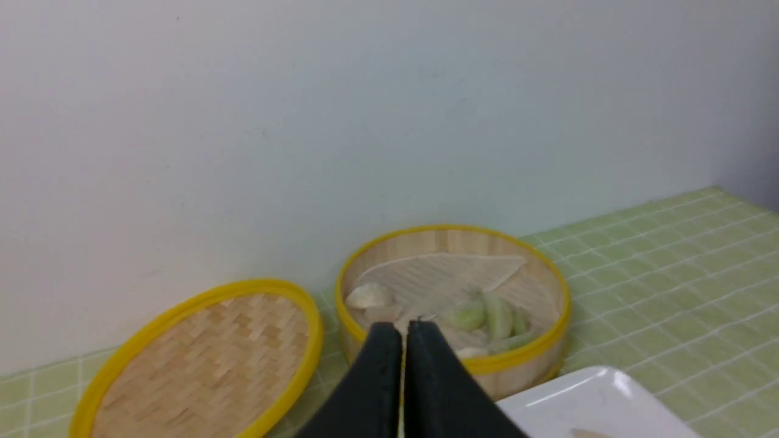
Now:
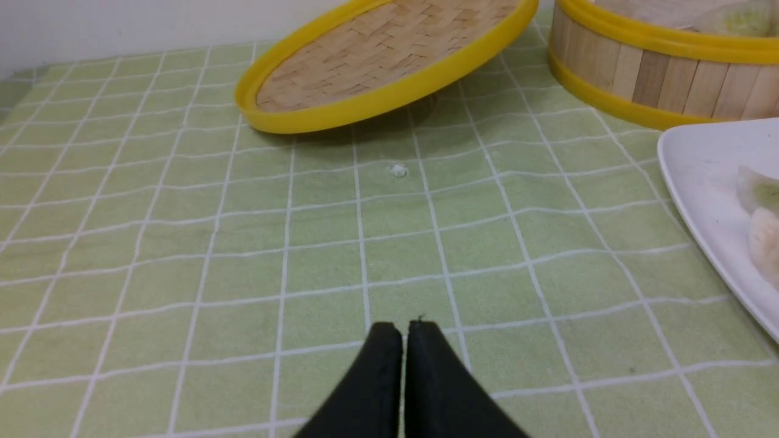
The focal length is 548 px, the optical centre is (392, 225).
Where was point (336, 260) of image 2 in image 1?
out of view
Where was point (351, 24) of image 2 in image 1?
[172, 332]
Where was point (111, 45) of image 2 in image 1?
out of view
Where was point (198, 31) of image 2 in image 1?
[21, 358]
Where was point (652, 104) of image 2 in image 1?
hidden
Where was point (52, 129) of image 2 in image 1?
out of view
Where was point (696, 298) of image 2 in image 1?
out of view
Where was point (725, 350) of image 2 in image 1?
out of view
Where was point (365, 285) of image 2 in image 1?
out of view
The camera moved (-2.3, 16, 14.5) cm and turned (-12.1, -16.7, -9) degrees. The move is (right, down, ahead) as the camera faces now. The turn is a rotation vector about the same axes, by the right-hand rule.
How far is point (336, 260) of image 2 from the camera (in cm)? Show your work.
Match in image 1: out of view, so can't triangulate
Depth ≈ 33.5 cm
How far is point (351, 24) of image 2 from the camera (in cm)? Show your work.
Match in image 1: (172, 332)
Lens distortion: small
Without the rotation = (172, 332) rotated by (12.1, 16.7, 9) degrees = (340, 191)
Parallax in y = 191 - 24 = 167 px
Pixels from centre = 191 - 225 = -34 px
Depth = (focal length * move down - pixels from centre * move ahead) / parallax = (548 * 16 - (-34) * 14.5) / 167 = (8768 - (-493)) / 167 = 9261 / 167 = 55.5 cm
